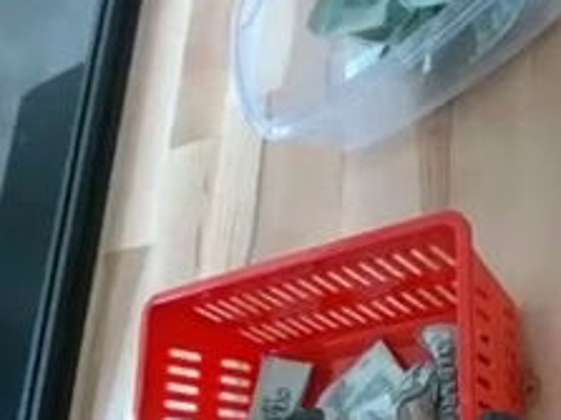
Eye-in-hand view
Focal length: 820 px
[INFO] sensor-to-point at x=46, y=315 distance (cm): 46
[INFO] the point at x=164, y=174 depth estimate (cm): 45
[INFO] camera-to-point at x=262, y=124 distance (cm): 34
[INFO] the point at x=363, y=13 z-depth (cm): 34
